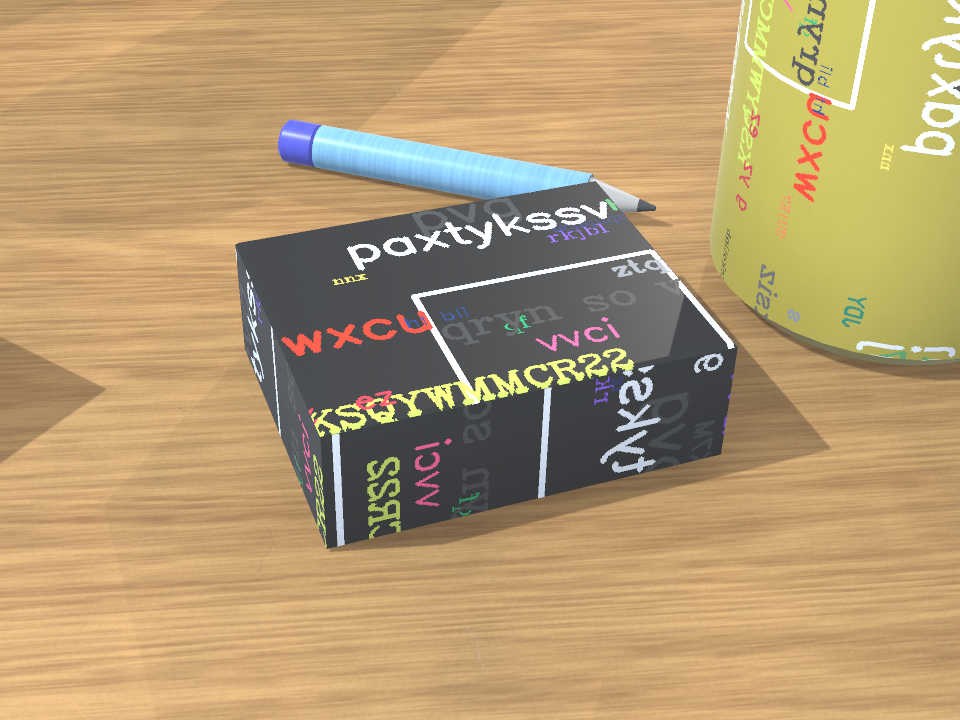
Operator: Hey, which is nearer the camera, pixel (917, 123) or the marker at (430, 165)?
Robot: pixel (917, 123)
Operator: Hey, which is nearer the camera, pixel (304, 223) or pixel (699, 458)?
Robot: pixel (699, 458)
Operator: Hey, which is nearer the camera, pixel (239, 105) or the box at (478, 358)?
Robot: box at (478, 358)
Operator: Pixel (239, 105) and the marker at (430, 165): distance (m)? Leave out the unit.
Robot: 0.076
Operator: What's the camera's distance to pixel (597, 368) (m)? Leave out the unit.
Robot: 0.281
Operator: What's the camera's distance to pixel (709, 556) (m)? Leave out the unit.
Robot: 0.283
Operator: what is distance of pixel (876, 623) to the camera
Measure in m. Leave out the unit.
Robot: 0.269
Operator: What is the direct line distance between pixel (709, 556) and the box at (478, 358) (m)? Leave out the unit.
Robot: 0.059
